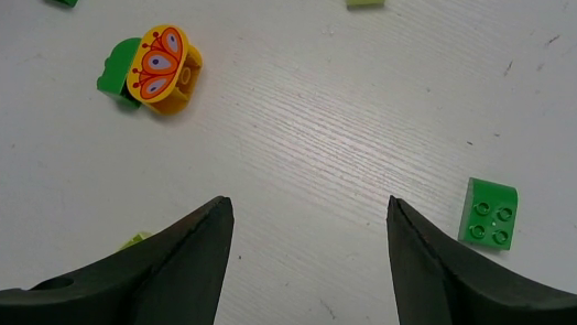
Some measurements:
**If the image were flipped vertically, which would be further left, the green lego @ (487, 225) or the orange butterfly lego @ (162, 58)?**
the orange butterfly lego

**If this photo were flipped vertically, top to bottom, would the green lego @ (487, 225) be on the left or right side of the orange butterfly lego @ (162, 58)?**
right

